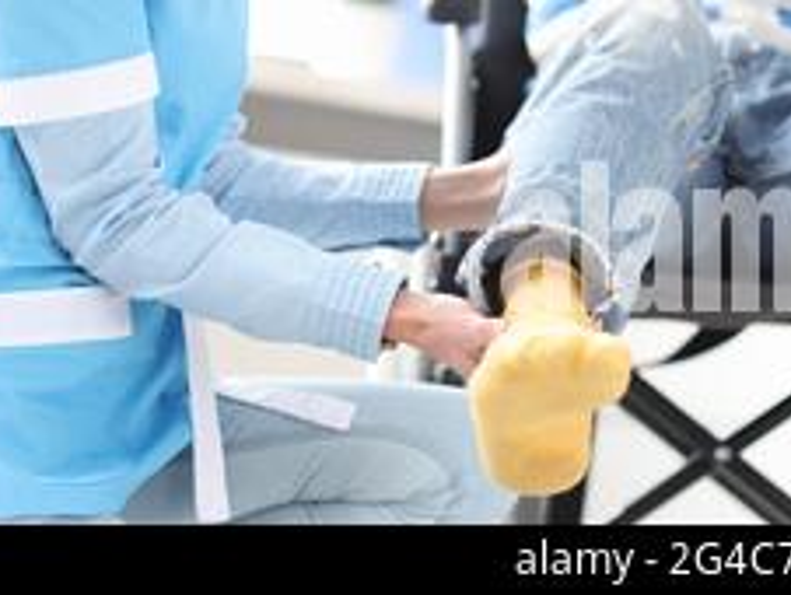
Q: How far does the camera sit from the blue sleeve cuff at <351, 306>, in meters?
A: 3.020m
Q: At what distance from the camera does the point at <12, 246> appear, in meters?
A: 3.081m
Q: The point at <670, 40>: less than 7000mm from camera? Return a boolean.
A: true
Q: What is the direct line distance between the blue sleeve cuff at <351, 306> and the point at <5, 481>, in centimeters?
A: 41.1cm
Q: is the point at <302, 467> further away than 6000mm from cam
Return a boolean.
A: false
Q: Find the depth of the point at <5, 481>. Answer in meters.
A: 3.093m
